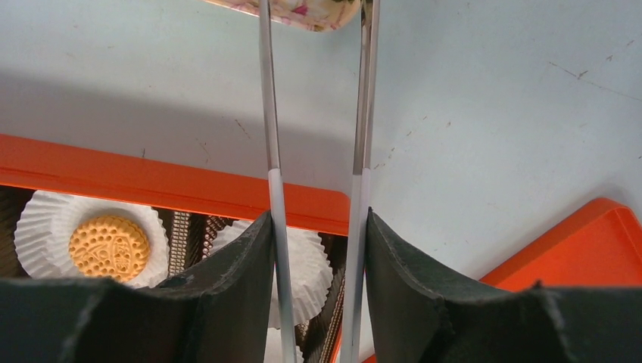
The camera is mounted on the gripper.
Of point (120, 325) and point (461, 250), the one in front from the camera's view is point (120, 325).
In camera coordinates, point (553, 64) has a depth of 8.7 inches.
The 3D distance between point (482, 158) and point (412, 142) comes to 2.2 inches.
The vector from point (553, 64) to point (461, 250) has a length of 5.9 inches.
The estimated depth of point (313, 289) from the camera is 9.5 inches.
Point (120, 325) lies at a distance from point (313, 289) of about 8.5 inches.
